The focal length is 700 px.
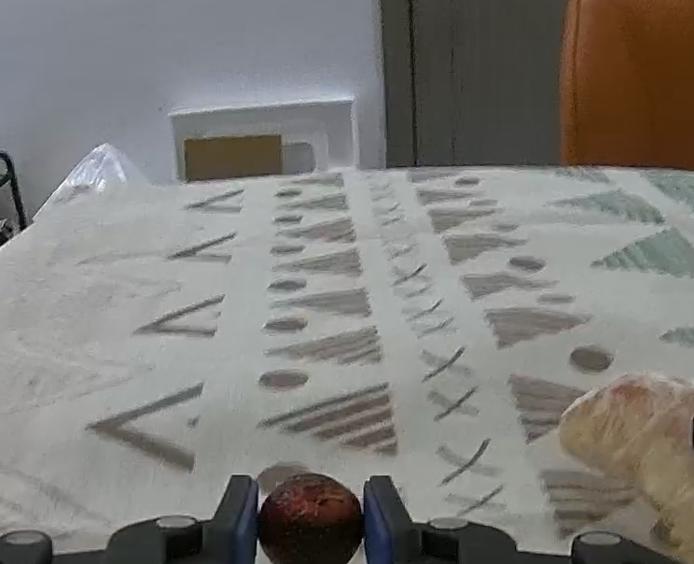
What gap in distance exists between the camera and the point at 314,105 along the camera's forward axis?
64.44 inches

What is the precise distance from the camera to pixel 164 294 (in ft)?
1.148

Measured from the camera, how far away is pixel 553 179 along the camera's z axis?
1.570 ft

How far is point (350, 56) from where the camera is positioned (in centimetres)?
160.9

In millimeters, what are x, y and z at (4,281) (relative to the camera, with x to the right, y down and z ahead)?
(-204, -3, 380)

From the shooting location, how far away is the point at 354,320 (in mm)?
311

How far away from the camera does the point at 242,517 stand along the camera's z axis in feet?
0.379

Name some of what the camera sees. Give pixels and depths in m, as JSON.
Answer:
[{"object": "patterned tablecloth", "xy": [322, 284], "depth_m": 0.349}, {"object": "small dark red fruit", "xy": [310, 533], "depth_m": 0.125}]

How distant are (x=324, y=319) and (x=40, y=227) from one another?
0.265m

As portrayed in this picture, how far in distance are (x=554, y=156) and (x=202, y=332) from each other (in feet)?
5.071

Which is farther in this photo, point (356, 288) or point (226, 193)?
point (226, 193)

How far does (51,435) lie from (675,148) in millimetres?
714

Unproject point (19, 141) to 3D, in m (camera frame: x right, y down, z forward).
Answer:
(-0.868, -0.387, 1.684)

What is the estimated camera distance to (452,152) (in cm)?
170.1

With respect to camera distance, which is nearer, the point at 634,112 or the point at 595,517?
the point at 595,517

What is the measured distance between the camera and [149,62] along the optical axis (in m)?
1.608

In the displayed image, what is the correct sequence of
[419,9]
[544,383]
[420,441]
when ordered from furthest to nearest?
[419,9]
[544,383]
[420,441]
